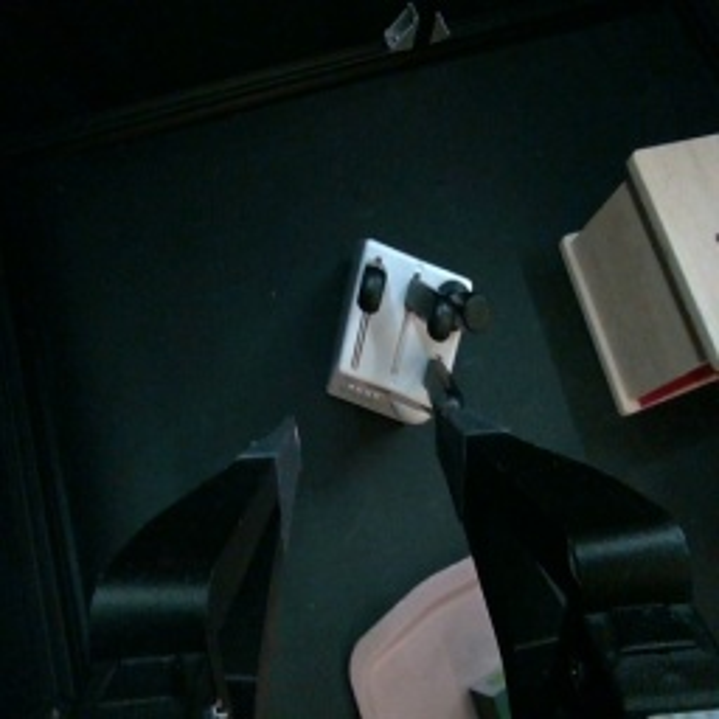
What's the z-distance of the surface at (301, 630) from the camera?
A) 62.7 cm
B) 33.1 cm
B) 33.1 cm
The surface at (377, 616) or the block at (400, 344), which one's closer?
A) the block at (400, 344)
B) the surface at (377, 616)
A) the block at (400, 344)
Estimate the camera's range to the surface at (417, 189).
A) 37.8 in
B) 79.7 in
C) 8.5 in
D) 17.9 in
D) 17.9 in
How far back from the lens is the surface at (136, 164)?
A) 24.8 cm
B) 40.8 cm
B) 40.8 cm
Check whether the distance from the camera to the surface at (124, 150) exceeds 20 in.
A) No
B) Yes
A) No
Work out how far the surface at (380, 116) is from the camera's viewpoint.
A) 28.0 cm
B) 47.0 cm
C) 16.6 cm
B) 47.0 cm
